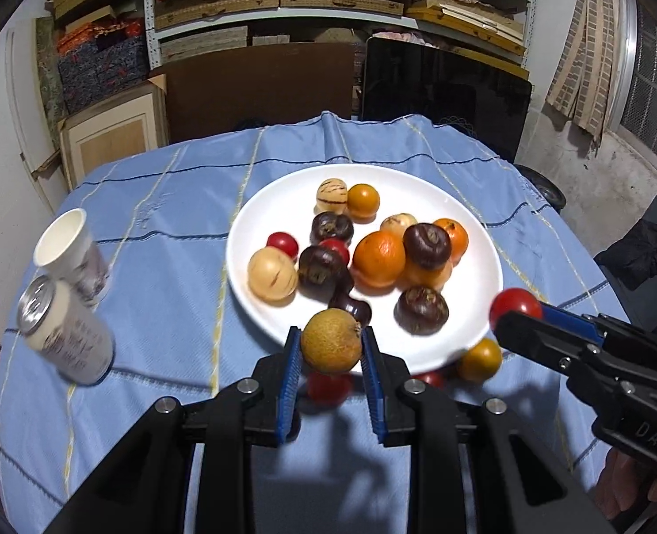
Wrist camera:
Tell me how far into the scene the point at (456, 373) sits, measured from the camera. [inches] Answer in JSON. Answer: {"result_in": 7.5}
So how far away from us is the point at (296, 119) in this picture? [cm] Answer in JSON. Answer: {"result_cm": 107.3}
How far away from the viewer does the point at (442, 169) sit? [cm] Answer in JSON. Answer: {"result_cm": 40.6}
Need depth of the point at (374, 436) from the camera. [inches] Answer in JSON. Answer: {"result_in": 6.3}
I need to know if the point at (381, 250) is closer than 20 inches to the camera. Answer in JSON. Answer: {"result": true}
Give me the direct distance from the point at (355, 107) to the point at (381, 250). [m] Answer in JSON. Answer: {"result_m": 1.147}
